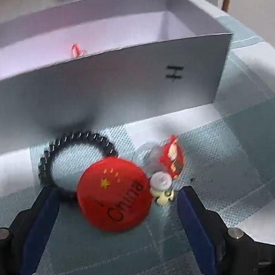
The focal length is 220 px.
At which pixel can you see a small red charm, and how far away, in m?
(169, 163), 0.117 m

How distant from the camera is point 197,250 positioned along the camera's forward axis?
0.261 feet

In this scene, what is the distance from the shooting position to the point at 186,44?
4.49 inches

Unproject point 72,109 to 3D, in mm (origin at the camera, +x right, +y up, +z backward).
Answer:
(-39, 17, -128)

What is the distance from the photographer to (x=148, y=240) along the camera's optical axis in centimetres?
11.0

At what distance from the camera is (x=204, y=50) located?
0.121 m

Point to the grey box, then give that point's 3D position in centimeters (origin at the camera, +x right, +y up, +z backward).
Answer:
(89,92), at (-2.7, 2.6, -12.2)

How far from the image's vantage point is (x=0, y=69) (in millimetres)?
174

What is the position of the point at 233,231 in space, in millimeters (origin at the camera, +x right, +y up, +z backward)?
(39, -37, -75)

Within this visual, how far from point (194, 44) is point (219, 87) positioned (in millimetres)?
74

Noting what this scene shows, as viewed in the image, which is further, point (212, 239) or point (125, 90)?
point (125, 90)

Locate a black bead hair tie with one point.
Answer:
[78, 154]

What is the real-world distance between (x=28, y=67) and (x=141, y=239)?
182 mm

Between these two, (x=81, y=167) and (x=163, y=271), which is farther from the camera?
(x=81, y=167)

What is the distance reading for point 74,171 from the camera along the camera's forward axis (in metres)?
0.135

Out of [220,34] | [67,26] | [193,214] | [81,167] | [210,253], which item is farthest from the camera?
[67,26]

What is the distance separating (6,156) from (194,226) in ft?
0.440

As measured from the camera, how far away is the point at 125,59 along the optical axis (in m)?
0.111

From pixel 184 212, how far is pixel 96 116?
0.265 ft

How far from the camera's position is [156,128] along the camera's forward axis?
153 millimetres
